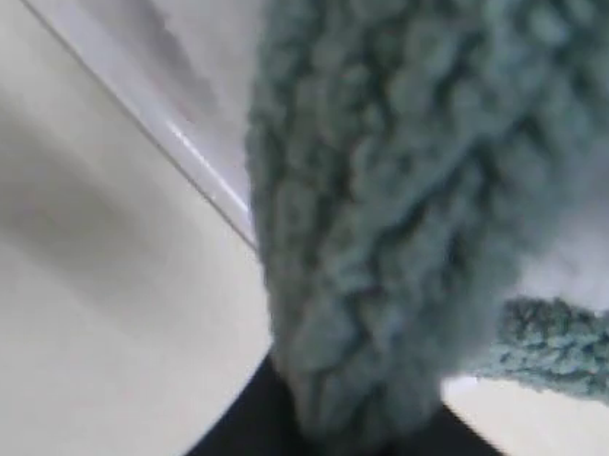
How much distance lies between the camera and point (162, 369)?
0.182 m

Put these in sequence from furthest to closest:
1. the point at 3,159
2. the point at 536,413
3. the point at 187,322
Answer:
the point at 536,413 > the point at 187,322 > the point at 3,159

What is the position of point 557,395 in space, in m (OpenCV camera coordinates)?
(0.089, 0.059, 0.258)

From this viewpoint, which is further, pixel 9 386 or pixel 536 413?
pixel 536 413

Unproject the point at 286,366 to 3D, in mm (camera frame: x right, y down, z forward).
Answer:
(-2, 18, 94)

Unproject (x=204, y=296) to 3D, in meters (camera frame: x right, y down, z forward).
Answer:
(-0.025, 0.017, 0.181)

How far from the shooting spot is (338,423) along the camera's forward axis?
86mm

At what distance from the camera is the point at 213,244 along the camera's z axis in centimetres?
17.7

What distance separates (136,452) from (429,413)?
0.404 feet

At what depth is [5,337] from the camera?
161 mm

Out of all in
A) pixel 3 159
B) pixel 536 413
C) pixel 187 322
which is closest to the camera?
pixel 3 159

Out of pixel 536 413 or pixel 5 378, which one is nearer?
pixel 5 378

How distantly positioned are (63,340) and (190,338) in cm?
3.1

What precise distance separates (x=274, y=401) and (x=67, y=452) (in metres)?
0.109

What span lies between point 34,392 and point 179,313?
3.7 centimetres

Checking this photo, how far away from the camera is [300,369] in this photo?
0.090 m

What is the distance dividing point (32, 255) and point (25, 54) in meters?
0.043

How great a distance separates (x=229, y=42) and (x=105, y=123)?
3.2cm

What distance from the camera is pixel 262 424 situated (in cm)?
8.3

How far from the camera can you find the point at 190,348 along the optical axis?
0.184 metres

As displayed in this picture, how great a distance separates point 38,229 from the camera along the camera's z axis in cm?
15.6

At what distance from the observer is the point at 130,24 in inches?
5.81

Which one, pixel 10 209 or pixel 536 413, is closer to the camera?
pixel 10 209
